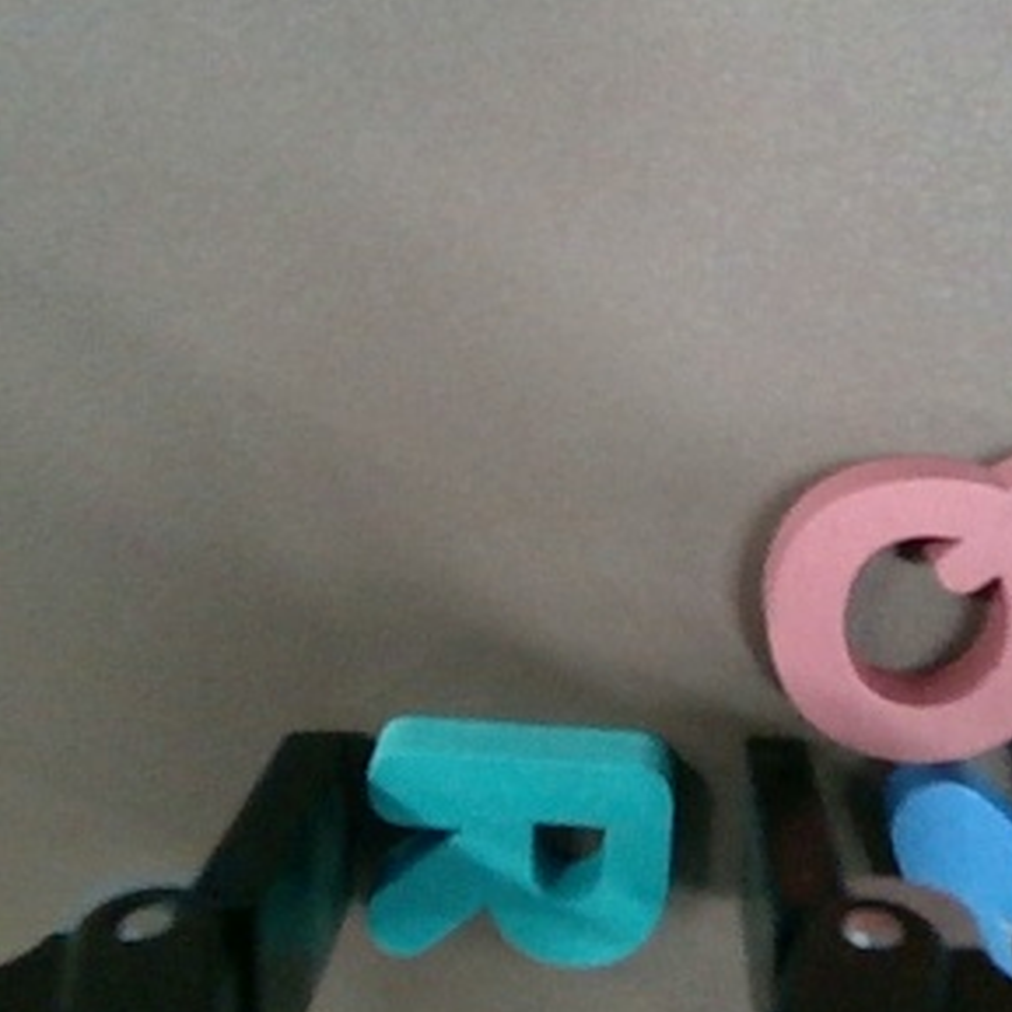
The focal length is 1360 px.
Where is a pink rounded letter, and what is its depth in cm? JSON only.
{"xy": [1006, 520], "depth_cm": 13.9}
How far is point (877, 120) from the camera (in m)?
0.14
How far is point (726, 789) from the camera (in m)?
0.15
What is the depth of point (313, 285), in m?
0.14
